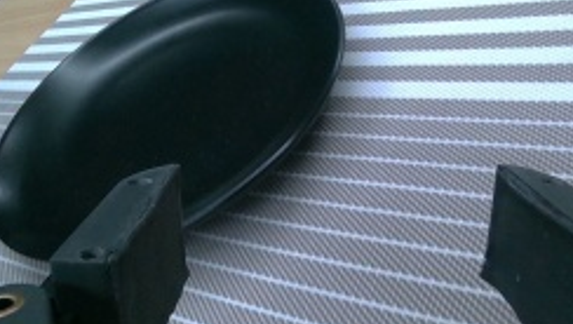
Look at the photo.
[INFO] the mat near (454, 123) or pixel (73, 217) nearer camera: The mat near (454, 123).
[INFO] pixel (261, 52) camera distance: 291 mm.
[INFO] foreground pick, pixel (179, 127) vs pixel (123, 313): Pixel (123, 313).
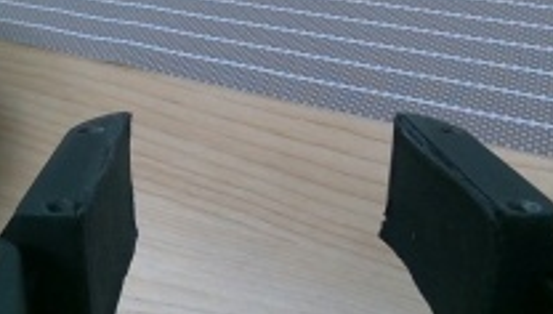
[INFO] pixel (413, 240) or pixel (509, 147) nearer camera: Pixel (413, 240).
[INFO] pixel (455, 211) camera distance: 84 mm.
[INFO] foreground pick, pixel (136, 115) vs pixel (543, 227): Pixel (543, 227).
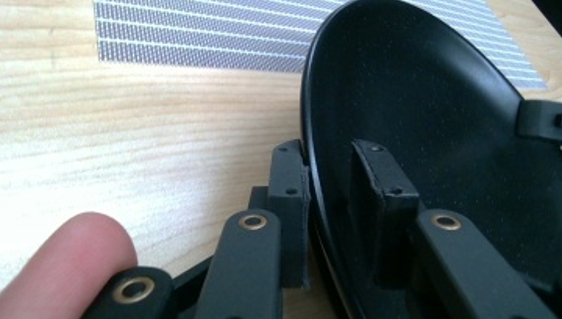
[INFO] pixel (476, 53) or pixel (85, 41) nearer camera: Pixel (85, 41).
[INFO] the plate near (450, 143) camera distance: 200 mm.
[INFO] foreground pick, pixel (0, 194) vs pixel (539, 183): Pixel (0, 194).
